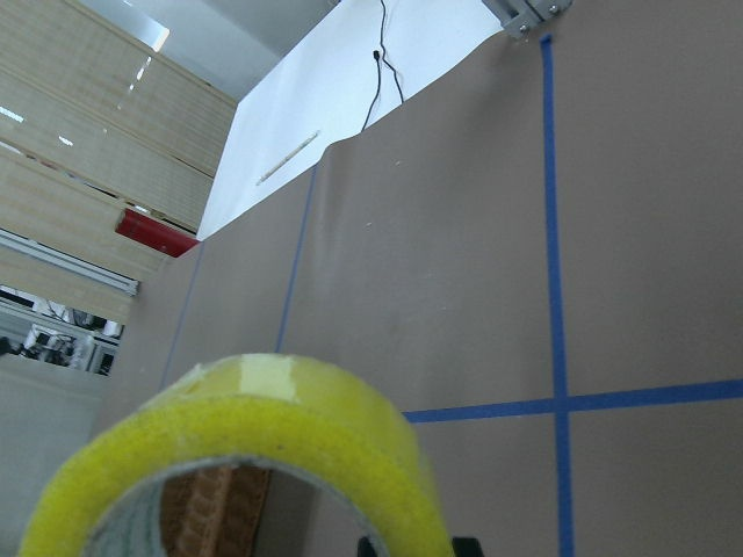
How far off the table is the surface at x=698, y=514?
approximately 0 mm
